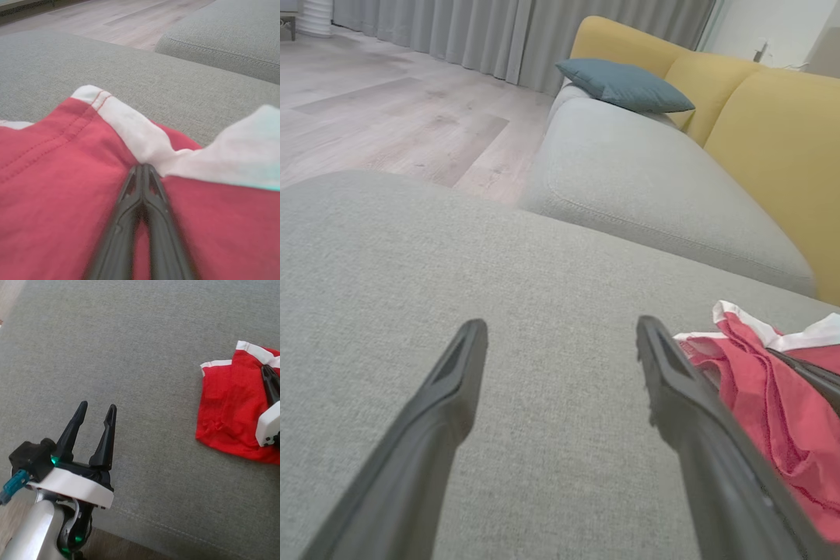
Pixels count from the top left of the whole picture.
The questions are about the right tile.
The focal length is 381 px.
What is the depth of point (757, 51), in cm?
201.1
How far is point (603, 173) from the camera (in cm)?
69.5
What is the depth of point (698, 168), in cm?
94.4
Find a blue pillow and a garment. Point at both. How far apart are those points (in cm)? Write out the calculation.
Blue pillow: at (625, 86), depth ≈ 153.2 cm
Garment: at (777, 421), depth ≈ 22.3 cm
Offset across the image ≈ 94.0 cm
Depth offset = 153.2 - 22.3 = 130.9 cm
Straight-line distance = sqrt(offset across the image^2 + depth offset^2) = sqrt(94.0^2 + 130.9^2) = 161.2 cm
